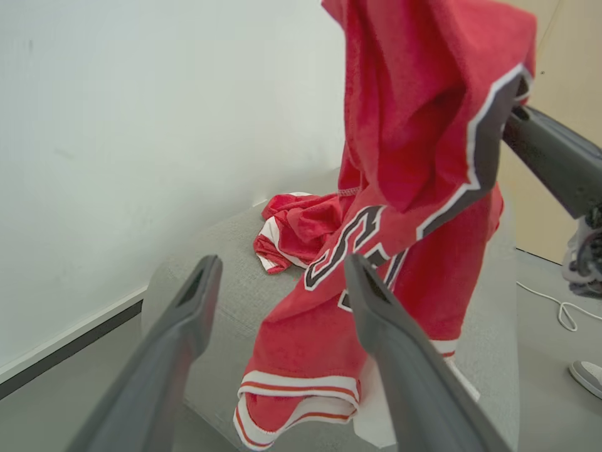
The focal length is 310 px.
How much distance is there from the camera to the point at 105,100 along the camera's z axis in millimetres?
505

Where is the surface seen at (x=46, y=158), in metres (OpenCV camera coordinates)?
(-0.410, -0.110, 0.454)

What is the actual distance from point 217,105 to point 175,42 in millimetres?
172

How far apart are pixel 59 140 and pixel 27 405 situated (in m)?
0.522

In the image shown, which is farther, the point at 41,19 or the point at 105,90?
the point at 105,90

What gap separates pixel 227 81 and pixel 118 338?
68.0 cm

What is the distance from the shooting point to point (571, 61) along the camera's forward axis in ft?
3.622

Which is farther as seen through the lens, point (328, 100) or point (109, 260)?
point (328, 100)

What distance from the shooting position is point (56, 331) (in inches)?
22.42

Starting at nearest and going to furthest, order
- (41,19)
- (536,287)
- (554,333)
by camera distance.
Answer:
1. (41,19)
2. (554,333)
3. (536,287)

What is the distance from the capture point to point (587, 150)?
149 mm

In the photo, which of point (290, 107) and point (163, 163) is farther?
point (290, 107)

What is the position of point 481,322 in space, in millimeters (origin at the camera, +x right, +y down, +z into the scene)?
(269, 145, 466)

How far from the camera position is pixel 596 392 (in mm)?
961

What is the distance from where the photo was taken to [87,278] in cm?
59.4

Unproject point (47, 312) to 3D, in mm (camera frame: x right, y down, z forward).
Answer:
(-495, 170, 540)

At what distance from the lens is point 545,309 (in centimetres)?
136.5

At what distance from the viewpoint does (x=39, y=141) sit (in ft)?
1.435

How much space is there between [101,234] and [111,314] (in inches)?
8.69

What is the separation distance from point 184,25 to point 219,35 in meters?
0.097

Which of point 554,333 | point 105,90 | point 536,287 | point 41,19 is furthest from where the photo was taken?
point 536,287

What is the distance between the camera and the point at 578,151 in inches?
5.91

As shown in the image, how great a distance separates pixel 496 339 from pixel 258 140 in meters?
0.765
